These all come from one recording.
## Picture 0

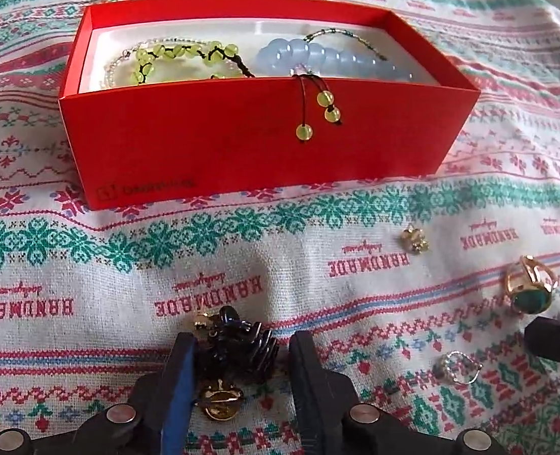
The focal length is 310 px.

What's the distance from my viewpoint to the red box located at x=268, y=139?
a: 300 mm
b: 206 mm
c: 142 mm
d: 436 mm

c

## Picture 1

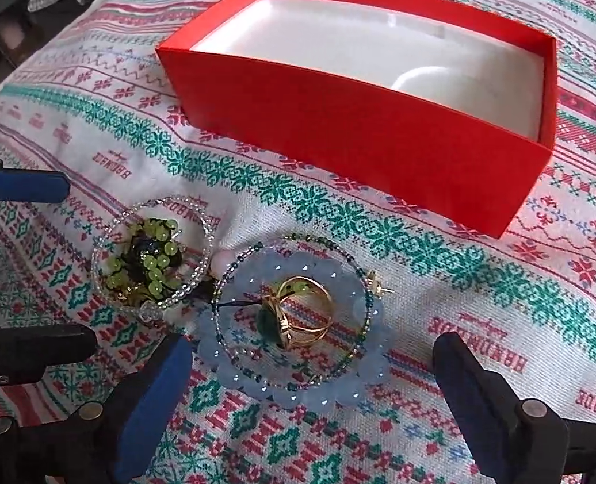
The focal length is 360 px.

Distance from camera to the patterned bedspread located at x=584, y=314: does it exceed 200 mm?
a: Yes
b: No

b

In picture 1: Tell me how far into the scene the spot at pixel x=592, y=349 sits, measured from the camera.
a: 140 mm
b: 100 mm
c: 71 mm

b

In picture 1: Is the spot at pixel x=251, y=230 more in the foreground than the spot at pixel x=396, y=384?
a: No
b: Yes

a

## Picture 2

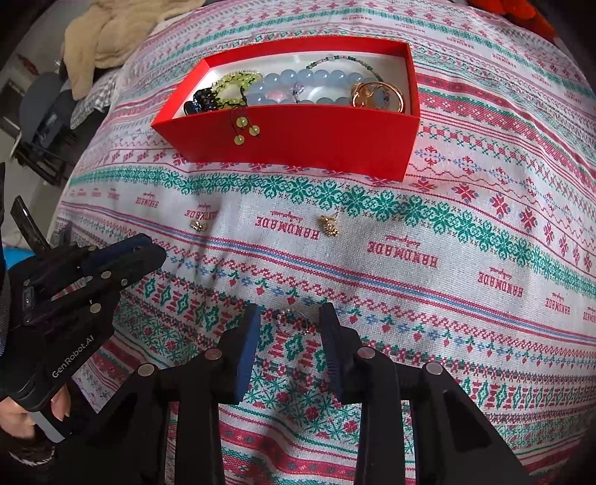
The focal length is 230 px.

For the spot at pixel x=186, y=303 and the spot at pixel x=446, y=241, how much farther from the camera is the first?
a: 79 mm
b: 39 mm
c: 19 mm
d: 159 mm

b

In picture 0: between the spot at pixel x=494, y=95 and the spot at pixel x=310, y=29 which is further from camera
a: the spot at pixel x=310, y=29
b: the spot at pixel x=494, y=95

b

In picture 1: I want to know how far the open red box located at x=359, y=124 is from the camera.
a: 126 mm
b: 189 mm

a

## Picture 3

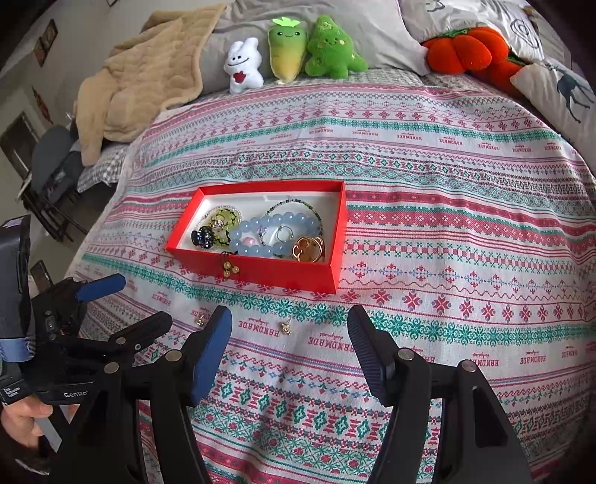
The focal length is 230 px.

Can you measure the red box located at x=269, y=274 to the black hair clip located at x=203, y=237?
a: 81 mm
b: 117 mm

a

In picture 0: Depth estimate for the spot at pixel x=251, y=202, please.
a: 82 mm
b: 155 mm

b

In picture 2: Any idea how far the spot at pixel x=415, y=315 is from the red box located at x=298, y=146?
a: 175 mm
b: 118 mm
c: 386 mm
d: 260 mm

b

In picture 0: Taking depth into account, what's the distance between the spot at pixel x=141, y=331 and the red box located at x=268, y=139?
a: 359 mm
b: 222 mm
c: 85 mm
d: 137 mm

c

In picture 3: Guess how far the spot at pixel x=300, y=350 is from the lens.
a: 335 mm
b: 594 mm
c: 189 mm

c

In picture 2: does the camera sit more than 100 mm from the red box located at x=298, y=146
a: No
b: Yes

b

